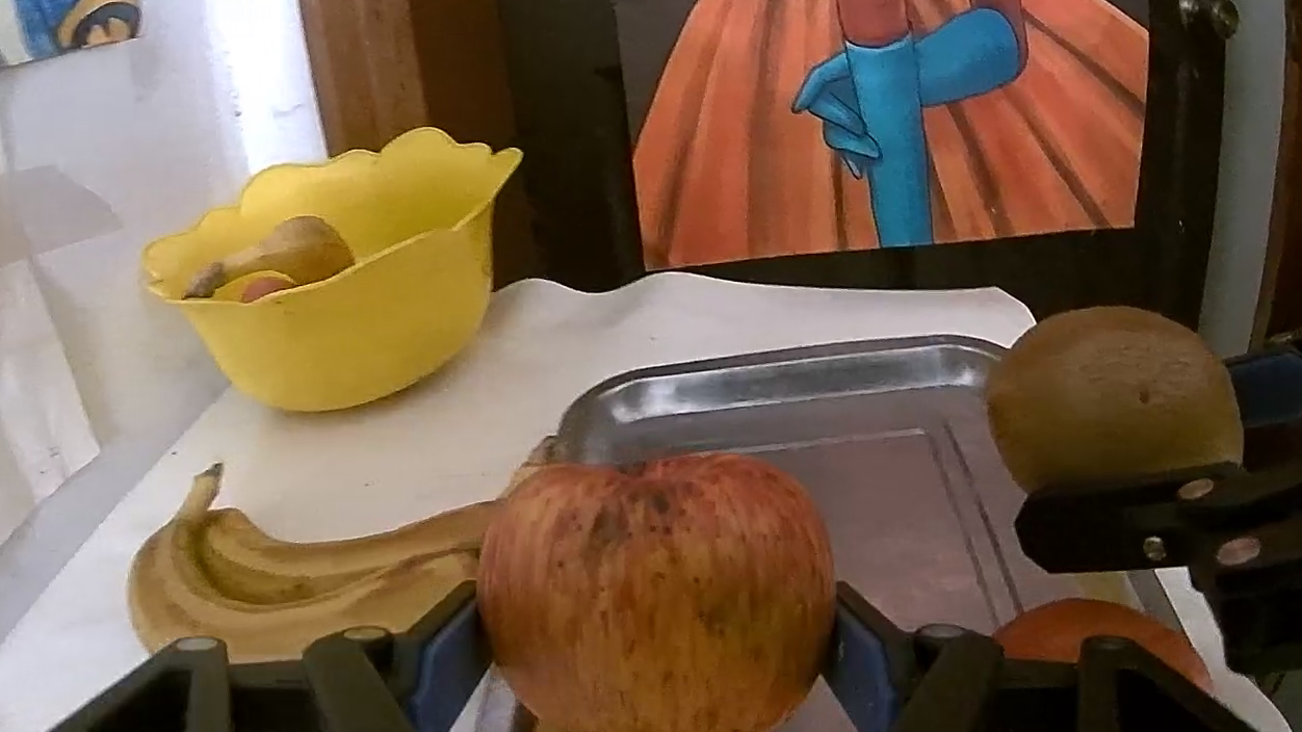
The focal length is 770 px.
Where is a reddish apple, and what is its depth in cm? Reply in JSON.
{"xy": [656, 605], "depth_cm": 11.4}
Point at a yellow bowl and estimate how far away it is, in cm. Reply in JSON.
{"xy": [356, 338], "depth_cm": 35.0}
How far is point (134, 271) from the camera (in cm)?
37.2
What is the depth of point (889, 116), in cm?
70.8
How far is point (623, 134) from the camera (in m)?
0.701
